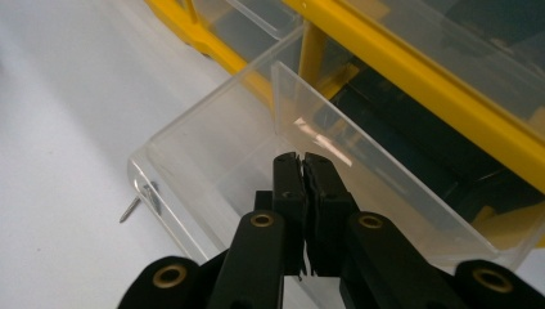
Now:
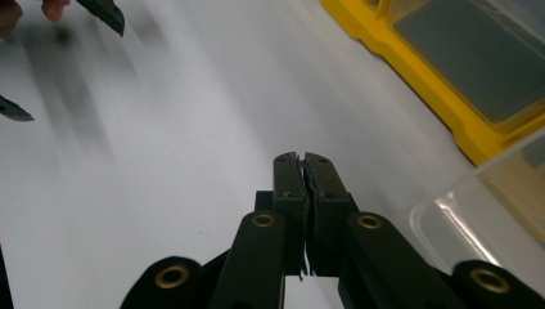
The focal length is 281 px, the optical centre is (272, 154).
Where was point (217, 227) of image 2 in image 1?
[57, 240]
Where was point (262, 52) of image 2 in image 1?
[102, 66]
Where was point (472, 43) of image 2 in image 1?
[245, 31]
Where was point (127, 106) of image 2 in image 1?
out of view
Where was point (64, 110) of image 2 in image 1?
out of view
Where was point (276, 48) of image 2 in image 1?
[115, 61]
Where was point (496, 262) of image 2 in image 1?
hidden
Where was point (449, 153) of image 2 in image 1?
[272, 130]
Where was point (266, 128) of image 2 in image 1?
[106, 136]
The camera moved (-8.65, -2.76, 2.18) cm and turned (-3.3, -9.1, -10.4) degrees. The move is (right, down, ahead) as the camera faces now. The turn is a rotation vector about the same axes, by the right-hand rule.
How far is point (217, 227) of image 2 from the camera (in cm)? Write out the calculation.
Match in image 1: (57, 240)
Lens distortion: small
With the camera's turn undone = (57, 240) rotated by (3.3, 9.1, 10.4) degrees = (113, 183)
Shift in x = 113 - 217 = -104 px
Pixels from centre = 113 - 272 = -159 px
Depth = (focal length × move right - pixels from centre × move ahead) / shift = (281 × (-8.65) - (-159) × 2.18) / (-104) = (-2430.65 - (-346.62)) / (-104) = -2084.03 / (-104) = 20.0 cm
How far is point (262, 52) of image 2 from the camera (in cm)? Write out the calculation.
Match in image 1: (102, 66)
Lens distortion: small
With the camera's turn undone = (102, 66) rotated by (3.3, 9.1, 10.4) degrees = (173, 31)
Shift in x = 173 - 262 = -89 px
Pixels from centre = 173 - 272 = -99 px
Depth = (focal length × move right - pixels from centre × move ahead) / shift = (281 × (-8.65) - (-99) × 2.18) / (-89) = (-2430.65 - (-215.82)) / (-89) = -2214.83 / (-89) = 24.9 cm
